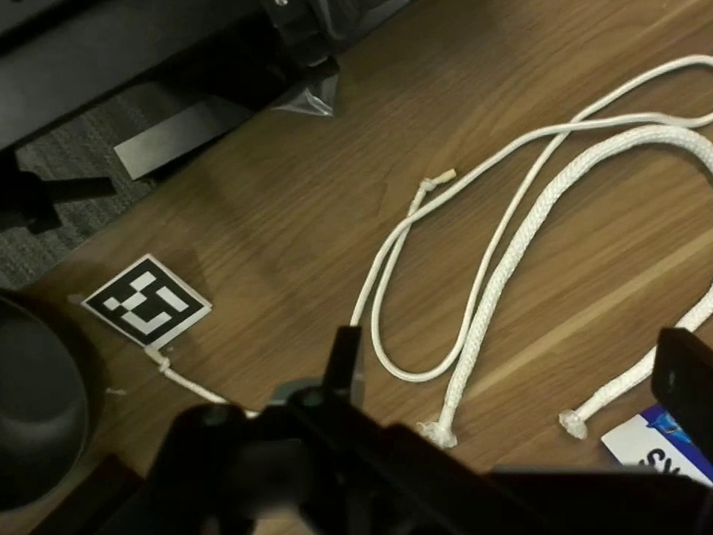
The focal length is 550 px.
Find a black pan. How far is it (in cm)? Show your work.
Location: (15, 362)
Edges: (17, 296), (17, 507)
Size in pixels = 507 - 296 = 211 px
True size ~ 15.9 cm
Depth = focal length * true size / size in pixels = 550 * 15.9 / 211 = 41.4 cm
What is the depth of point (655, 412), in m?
0.47
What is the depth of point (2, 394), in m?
0.46
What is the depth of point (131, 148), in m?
1.12
